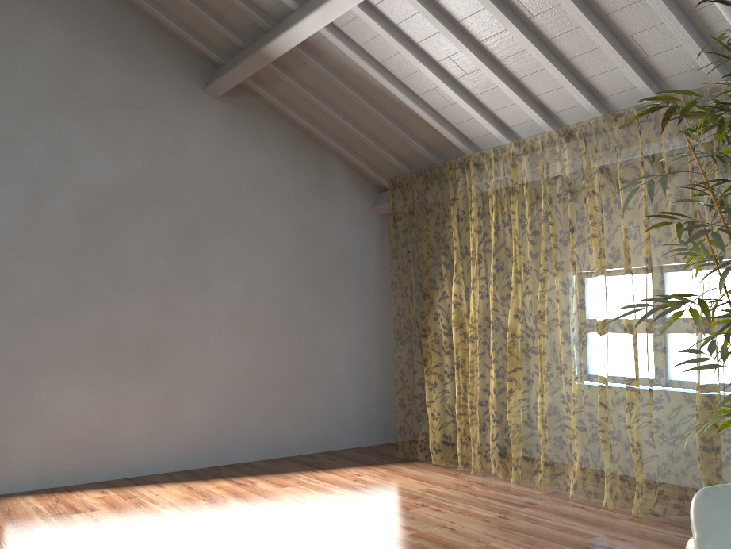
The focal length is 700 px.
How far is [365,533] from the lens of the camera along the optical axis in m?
4.01

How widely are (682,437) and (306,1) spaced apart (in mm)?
9686

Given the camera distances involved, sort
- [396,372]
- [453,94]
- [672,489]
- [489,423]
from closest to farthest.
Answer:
[453,94] → [672,489] → [489,423] → [396,372]

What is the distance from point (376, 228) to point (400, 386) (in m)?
10.5

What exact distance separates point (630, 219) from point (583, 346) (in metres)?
2.57

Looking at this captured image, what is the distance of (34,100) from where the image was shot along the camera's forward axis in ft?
17.7

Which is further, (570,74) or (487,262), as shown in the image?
(487,262)

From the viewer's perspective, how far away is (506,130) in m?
5.47

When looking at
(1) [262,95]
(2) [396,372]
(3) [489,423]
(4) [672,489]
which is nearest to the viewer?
(1) [262,95]

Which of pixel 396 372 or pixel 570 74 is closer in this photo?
pixel 570 74

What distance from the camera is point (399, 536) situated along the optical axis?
394 centimetres

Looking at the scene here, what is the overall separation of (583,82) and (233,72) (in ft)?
9.02

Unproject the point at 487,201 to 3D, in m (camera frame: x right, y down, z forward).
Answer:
(2.73, -1.62, 15.61)

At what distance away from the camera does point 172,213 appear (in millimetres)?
5944

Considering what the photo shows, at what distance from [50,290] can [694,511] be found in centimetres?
487

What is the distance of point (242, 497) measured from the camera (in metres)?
4.91

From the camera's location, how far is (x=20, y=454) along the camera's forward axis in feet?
17.0

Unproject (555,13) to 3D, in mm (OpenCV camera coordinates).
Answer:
(1145, -1575, 4217)

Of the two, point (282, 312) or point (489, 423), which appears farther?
point (489, 423)

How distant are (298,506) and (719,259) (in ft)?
9.99

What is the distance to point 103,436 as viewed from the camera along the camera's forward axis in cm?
551

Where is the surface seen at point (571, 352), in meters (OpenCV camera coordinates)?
(3.97, 1.51, 13.50)

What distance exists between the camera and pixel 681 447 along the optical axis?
1139cm
